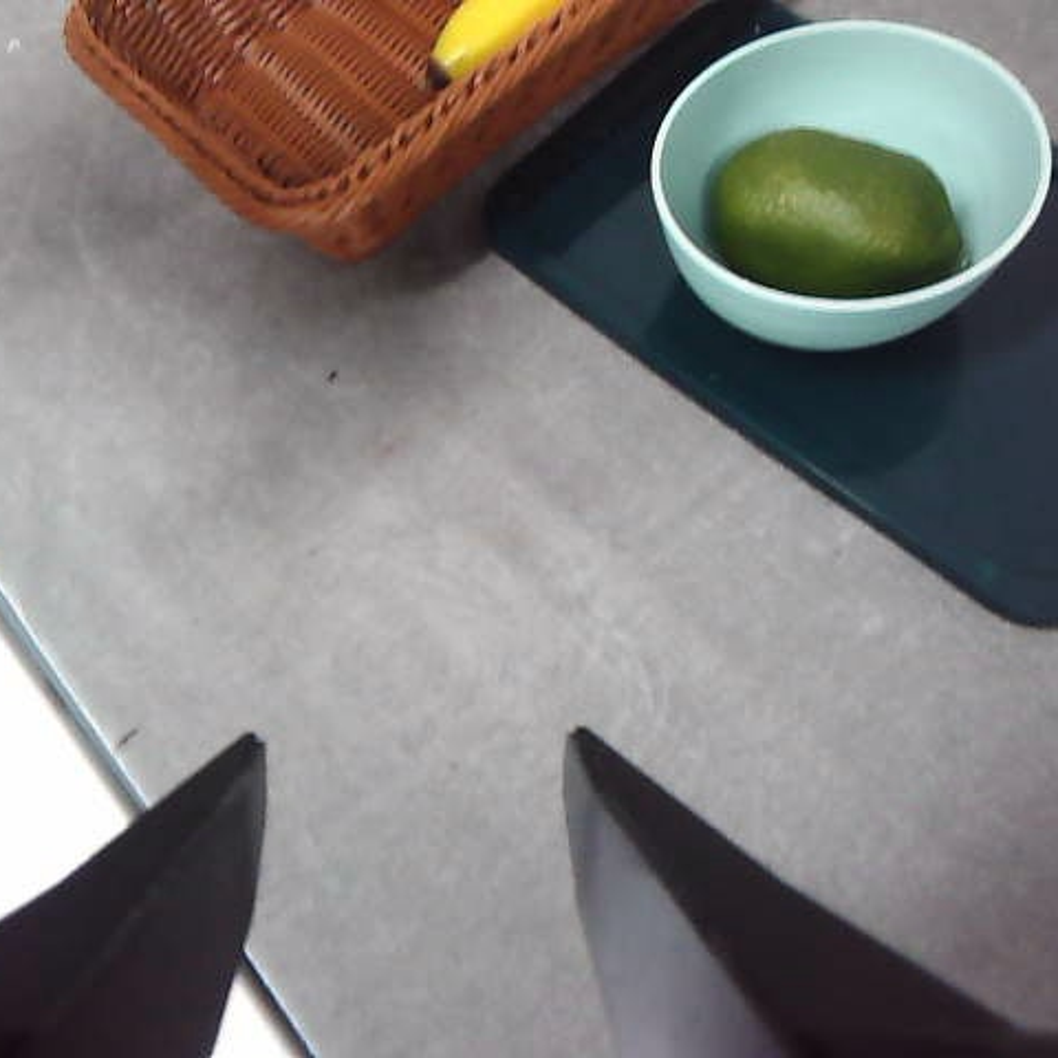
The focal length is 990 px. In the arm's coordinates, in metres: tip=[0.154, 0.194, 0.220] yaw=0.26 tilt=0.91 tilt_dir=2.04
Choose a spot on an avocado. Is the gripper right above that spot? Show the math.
Avocado: at (834, 214)
Where the gripper would land: (575, 950)
Gap right in the image ≈ 0.105 m
Gap up in the image ≈ 0.212 m
Image right, in the arm's axes = (cos(yaw), sin(yaw)) = (cos(0.26), sin(0.26)) = (0.966, 0.257)
Image up, in the arm's axes = (-sin(yaw), cos(yaw)) = (-0.257, 0.966)
Move = gap right × image right + gap up × image up = 0.105 × (0.966, 0.257) + 0.212 × (-0.257, 0.966) = (0.047, 0.232) m
New position = tip + move = (0.154, 0.194) + (0.047, 0.232) = (0.201, 0.426) m
Distance to move = √(0.047² + 0.232²) = 0.237 m
Lined up (within 0.02 m)? 0.237 ≥ 0.02, so no
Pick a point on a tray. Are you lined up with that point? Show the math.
Tray: at (922, 441)
Where the gripper would land: (575, 950)
Gap right in the image ≈ 0.128 m
Gap up in the image ≈ 0.154 m
Image right, in the arm's axes = (cos(yaw), sin(yaw)) = (cos(0.26), sin(0.26)) = (0.966, 0.257)
Image up, in the arm's axes = (-sin(yaw), cos(yaw)) = (-0.257, 0.966)
Move = gap right × image right + gap up × image up = 0.128 × (0.966, 0.257) + 0.154 × (-0.257, 0.966) = (0.084, 0.182) m
New position = tip + move = (0.154, 0.194) + (0.084, 0.182) = (0.238, 0.376) m
Distance to move = √(0.084² + 0.182²) = 0.200 m
Lined up (within 0.02 m)? 0.200 ≥ 0.02, so no
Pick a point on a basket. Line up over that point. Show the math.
Basket: at (329, 113)
Where the gripper would land: (575, 950)
Gap right in the image ≈ -0.081 m
Gap up in the image ≈ 0.346 m
Image right, in the arm's axes = (cos(yaw), sin(yaw)) = (cos(0.26), sin(0.26)) = (0.966, 0.257)
Image up, in the arm's axes = (-sin(yaw), cos(yaw)) = (-0.257, 0.966)
Move = gap right × image right + gap up × image up = -0.081 × (0.966, 0.257) + 0.346 × (-0.257, 0.966) = (-0.167, 0.313) m
New position = tip + move = (0.154, 0.194) + (-0.167, 0.313) = (-0.013, 0.507) m
Distance to move = √((-0.167)² + 0.313²) = 0.355 m
Already lined up (within 0.02 m)? 0.355 ≥ 0.02, so no
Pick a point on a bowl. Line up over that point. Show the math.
Bowl: at (992, 122)
Where the gripper would land: (575, 950)
Gap right in the image ≈ 0.159 m
Gap up in the image ≈ 0.241 m
Image right, in the arm's axes = (cos(yaw), sin(yaw)) = (cos(0.26), sin(0.26)) = (0.966, 0.257)
Image up, in the arm's axes = (-sin(yaw), cos(yaw)) = (-0.257, 0.966)
Move = gap right × image right + gap up × image up = 0.159 × (0.966, 0.257) + 0.241 × (-0.257, 0.966) = (0.092, 0.274) m
New position = tip + move = (0.154, 0.194) + (0.092, 0.274) = (0.246, 0.468) m
Distance to move = √(0.092² + 0.274²) = 0.289 m
Already lined up (within 0.02 m)? 0.289 ≥ 0.02, so no
